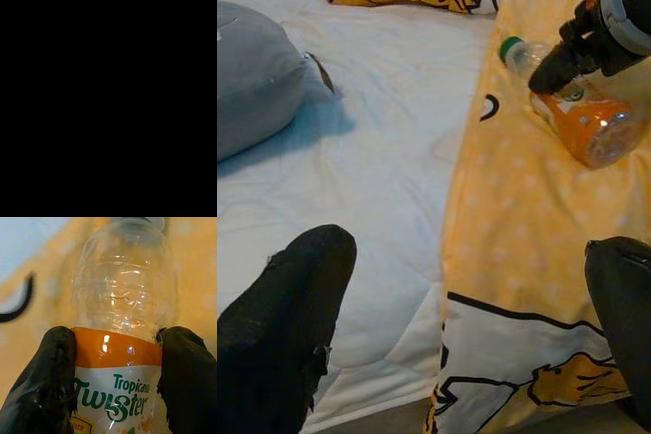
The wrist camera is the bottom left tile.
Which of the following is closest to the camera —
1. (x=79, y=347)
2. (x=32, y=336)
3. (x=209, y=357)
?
(x=209, y=357)

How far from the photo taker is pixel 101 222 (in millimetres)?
131

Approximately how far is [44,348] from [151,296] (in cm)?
5.2

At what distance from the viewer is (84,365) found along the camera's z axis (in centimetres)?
9.1

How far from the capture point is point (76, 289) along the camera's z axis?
114 millimetres

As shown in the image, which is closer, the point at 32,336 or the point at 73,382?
the point at 73,382

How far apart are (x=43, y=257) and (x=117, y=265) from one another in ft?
0.198

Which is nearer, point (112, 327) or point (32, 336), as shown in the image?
point (112, 327)

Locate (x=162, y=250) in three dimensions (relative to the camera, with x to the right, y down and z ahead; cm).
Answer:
(2.7, -3.7, 11.0)

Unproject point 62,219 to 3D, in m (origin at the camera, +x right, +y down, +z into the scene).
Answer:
(-0.034, -0.077, 0.159)

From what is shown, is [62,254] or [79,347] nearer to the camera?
[79,347]

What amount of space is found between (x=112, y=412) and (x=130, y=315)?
0.039 metres

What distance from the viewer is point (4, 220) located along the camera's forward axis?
16.4 cm

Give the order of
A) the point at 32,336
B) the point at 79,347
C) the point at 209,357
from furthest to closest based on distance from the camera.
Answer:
the point at 32,336
the point at 79,347
the point at 209,357

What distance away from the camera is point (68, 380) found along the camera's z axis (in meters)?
0.080

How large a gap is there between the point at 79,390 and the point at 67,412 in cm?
1.6

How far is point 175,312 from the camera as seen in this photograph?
0.378 ft

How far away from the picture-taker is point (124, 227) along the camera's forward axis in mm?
105

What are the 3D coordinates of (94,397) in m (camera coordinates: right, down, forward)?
(-0.005, 0.028, 0.088)

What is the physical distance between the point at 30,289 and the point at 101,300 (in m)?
0.054

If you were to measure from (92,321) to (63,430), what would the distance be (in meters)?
0.044

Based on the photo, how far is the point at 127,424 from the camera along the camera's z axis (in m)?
0.090

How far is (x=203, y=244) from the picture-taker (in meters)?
0.125
